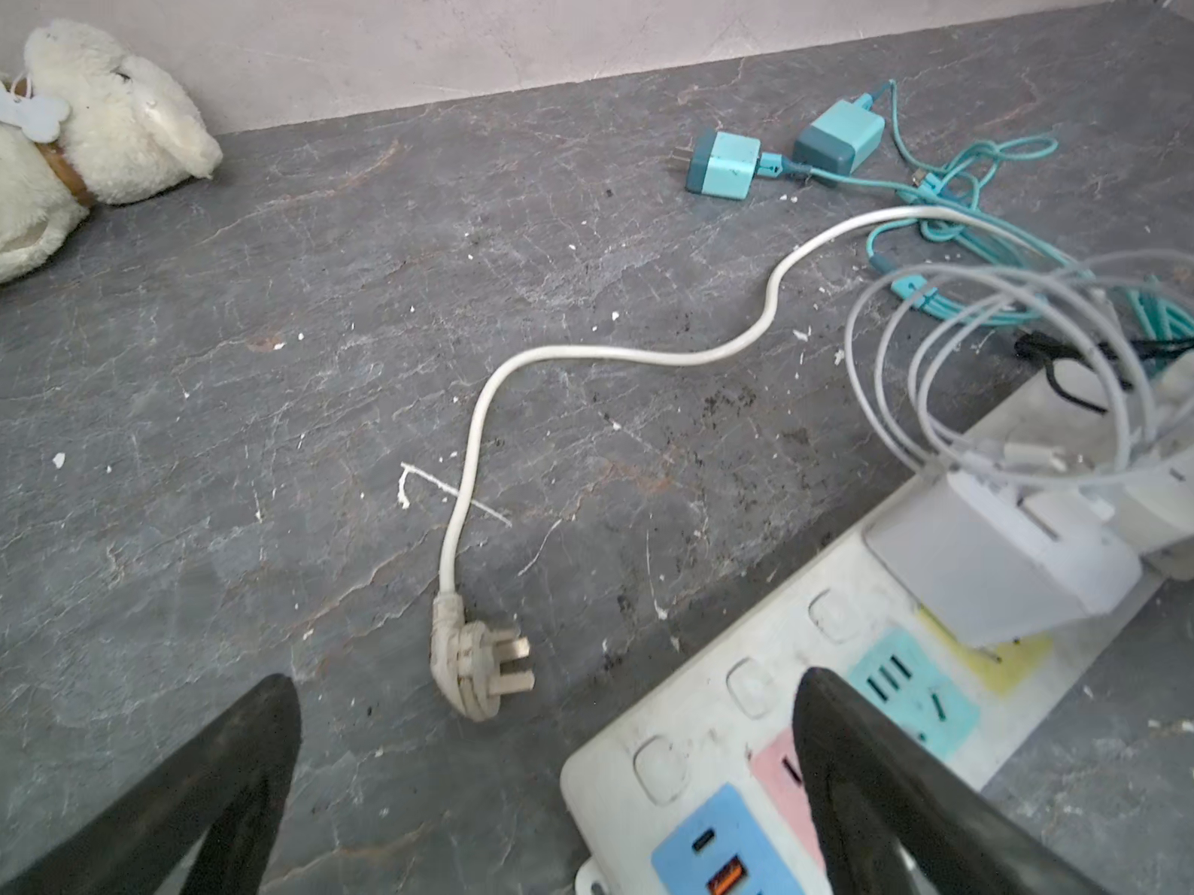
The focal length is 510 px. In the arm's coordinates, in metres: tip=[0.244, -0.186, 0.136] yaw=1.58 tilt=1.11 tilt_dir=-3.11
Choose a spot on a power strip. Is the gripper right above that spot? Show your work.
Power strip: at (685, 784)
Spot straight below the gripper: (560, 761)
Gap right in the picture: about 0.041 m
Gap up in the picture: about -0.006 m
Picture right, in the arm's axes = (cos(yaw), sin(yaw)) = (cos(1.58), sin(1.58)) = (-0.009, 1.000)
Picture up, in the arm's axes = (-sin(yaw), cos(yaw)) = (-1.000, -0.009)
Move = gap right * picture right + gap up * picture up = 0.041 * (-0.009, 1.000) + (-0.006) * (-1.000, -0.009) = (0.006, 0.041) m
Target = tip + move = (0.244, -0.186) + (0.006, 0.041) = (0.250, -0.145) m
Length of the move = sqrt(0.006^2 + 0.041^2) = 0.041 m
Lined up (within 0.02 m)? 0.041 >= 0.02, so no
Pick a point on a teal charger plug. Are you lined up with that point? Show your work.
Teal charger plug: at (841, 138)
Spot straight below the gripper: (560, 761)
Gap right in the picture: about 0.210 m
Gap up in the picture: about 0.348 m
Picture right, in the arm's axes = (cos(yaw), sin(yaw)) = (cos(1.58), sin(1.58)) = (-0.009, 1.000)
Picture up, in the arm's axes = (-sin(yaw), cos(yaw)) = (-1.000, -0.009)
Move = gap right * picture right + gap up * picture up = 0.210 * (-0.009, 1.000) + 0.348 * (-1.000, -0.009) = (-0.350, 0.207) m
Target = tip + move = (0.244, -0.186) + (-0.350, 0.207) = (-0.106, 0.021) m
Length of the move = sqrt((-0.350)^2 + 0.207^2) = 0.407 m
Lined up (within 0.02 m)? 0.407 >= 0.02, so no
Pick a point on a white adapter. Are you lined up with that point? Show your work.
White adapter: at (1011, 567)
Spot straight below the gripper: (560, 761)
Gap right in the picture: about 0.140 m
Gap up in the picture: about 0.041 m
Picture right, in the arm's axes = (cos(yaw), sin(yaw)) = (cos(1.58), sin(1.58)) = (-0.009, 1.000)
Picture up, in the arm's axes = (-sin(yaw), cos(yaw)) = (-1.000, -0.009)
Move = gap right * picture right + gap up * picture up = 0.140 * (-0.009, 1.000) + 0.041 * (-1.000, -0.009) = (-0.042, 0.140) m
Target = tip + move = (0.244, -0.186) + (-0.042, 0.140) = (0.202, -0.046) m
Length of the move = sqrt((-0.042)^2 + 0.140^2) = 0.146 m
Lined up (within 0.02 m)? 0.146 >= 0.02, so no
